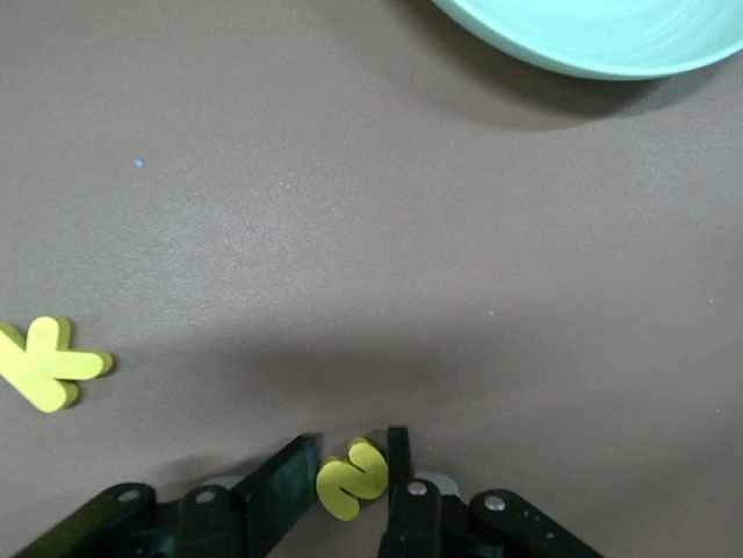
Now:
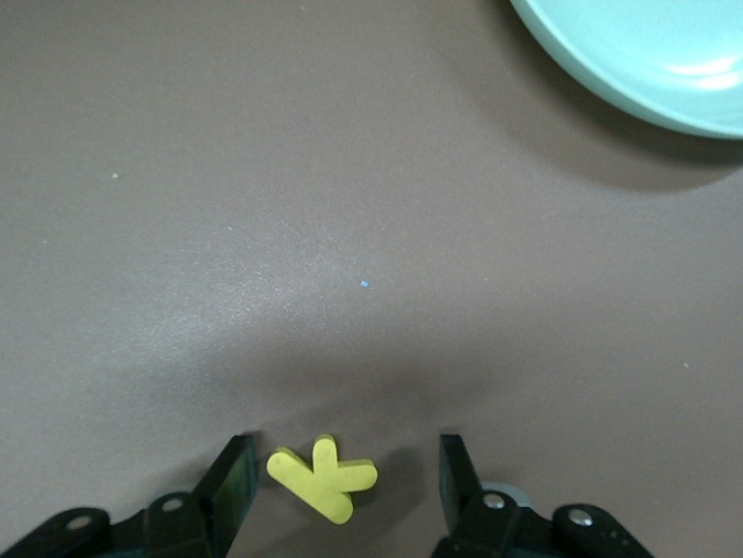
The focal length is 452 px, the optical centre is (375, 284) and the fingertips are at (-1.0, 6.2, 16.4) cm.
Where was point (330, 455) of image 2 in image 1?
[50, 335]
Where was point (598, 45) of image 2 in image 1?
out of view
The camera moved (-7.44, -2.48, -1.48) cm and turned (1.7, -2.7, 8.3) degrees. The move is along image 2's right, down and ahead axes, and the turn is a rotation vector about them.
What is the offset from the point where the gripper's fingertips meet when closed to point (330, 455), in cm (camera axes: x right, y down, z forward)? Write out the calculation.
In image 1: (50, 335)
Lens distortion: small
Without the rotation = (50, 335) rotated by (-1.7, 2.7, -8.3) degrees = (91, 391)
Disparity in x = 91 - 330 = -239 px
Pixels from centre = 91 - 375 = -284 px
Depth = (focal length · move right - pixels from centre · move ahead) / disparity = (452 · (-7.44) - (-284) · (-1.48)) / (-239) = (-3362.88 - 420.32) / (-239) = -3783.2 / (-239) = 15.8 cm
Right of the camera = (x - centre x) · depth / focal length = (330 - 375) · 15.8 / 452 = -1.6 cm
Down from the camera = (y - centre y) · depth / focal length = (455 - 284) · 15.8 / 452 = 6.0 cm
From the fingertips = (right, down, depth) - fingertips = (-1.6, 6.0, 15.8) - (-1.0, 6.2, 16.4) = (-0.6, -0.2, -0.6) cm
If I closed now, would that point be between the fingertips? yes
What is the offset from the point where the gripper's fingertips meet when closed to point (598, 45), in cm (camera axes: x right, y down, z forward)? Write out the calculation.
In image 1: out of view, so can't triangulate
Estimated depth ≈ 18.3 cm
Right of the camera ≈ 9.2 cm
Down from the camera ≈ -9.8 cm
From the fingertips = (right, down, depth) - fingertips = (9.2, -9.8, 18.3) - (-1.0, 6.2, 16.4) = (10.2, -16.0, 1.9) cm
If I closed now, would that point be between the fingertips? no
